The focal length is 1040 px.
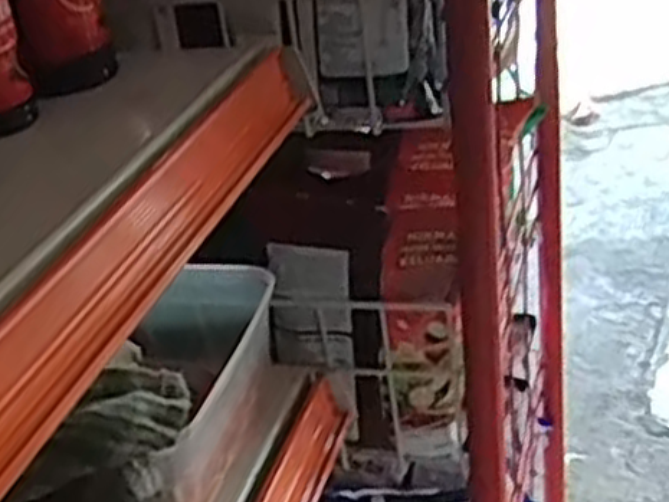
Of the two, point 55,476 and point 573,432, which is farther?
point 573,432

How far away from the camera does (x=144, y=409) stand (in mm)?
435

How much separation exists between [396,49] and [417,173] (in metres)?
0.146

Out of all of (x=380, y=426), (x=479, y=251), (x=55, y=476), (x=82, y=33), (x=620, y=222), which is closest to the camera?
(x=55, y=476)

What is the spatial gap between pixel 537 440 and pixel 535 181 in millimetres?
285

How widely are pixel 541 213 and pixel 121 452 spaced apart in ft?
2.128

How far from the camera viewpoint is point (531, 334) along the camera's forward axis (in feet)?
3.374

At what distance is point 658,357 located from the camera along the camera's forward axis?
2187mm

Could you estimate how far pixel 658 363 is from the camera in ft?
7.113

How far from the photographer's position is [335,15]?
0.552 metres

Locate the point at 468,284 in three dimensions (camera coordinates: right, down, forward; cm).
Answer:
(7.9, 1.9, 61.9)

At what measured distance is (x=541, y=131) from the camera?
943 mm

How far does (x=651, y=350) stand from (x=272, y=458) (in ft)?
5.792

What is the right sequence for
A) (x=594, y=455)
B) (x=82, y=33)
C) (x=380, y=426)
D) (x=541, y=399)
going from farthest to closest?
(x=594, y=455) → (x=541, y=399) → (x=380, y=426) → (x=82, y=33)

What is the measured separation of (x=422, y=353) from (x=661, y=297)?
1907 millimetres

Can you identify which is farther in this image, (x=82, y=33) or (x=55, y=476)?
(x=82, y=33)

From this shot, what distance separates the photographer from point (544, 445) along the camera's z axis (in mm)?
1094

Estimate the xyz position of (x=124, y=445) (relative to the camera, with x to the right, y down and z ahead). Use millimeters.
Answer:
(-87, 80, 429)

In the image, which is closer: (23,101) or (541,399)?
(23,101)

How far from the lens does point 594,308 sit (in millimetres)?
2363

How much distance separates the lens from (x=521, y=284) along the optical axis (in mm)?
976

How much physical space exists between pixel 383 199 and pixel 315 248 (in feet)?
0.174

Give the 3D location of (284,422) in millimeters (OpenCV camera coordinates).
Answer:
(-29, 99, 605)
